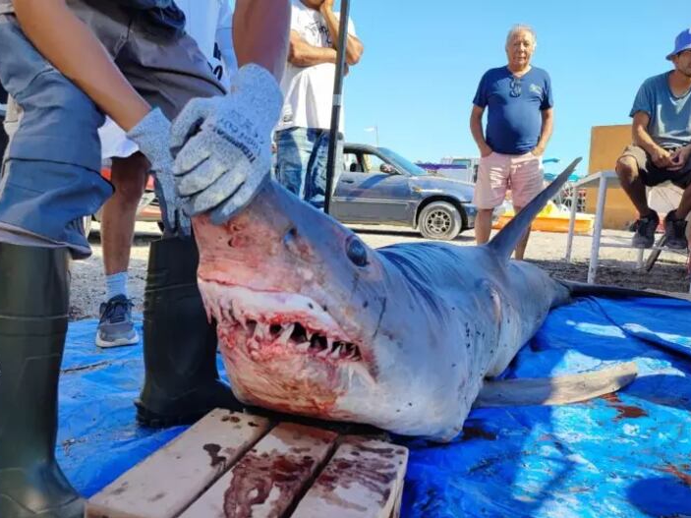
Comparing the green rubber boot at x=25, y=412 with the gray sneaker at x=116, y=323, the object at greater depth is the gray sneaker.
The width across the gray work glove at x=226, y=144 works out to 111 millimeters.
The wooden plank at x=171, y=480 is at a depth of 972 millimeters.
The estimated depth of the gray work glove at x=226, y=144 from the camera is 908 millimeters.
